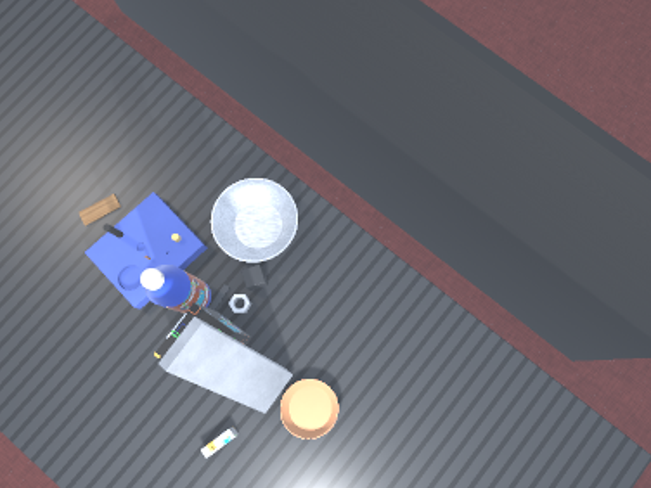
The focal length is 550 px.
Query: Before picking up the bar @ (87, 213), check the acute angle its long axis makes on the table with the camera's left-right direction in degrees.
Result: 29
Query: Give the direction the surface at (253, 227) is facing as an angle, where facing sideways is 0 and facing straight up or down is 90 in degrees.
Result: 90
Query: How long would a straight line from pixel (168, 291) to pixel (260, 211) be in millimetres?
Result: 257
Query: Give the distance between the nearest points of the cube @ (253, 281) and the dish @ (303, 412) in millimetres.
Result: 180
